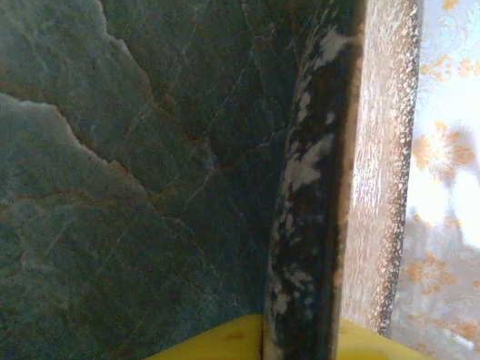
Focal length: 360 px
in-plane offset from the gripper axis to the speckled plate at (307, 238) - 0.1 inches right / 1.6 inches up
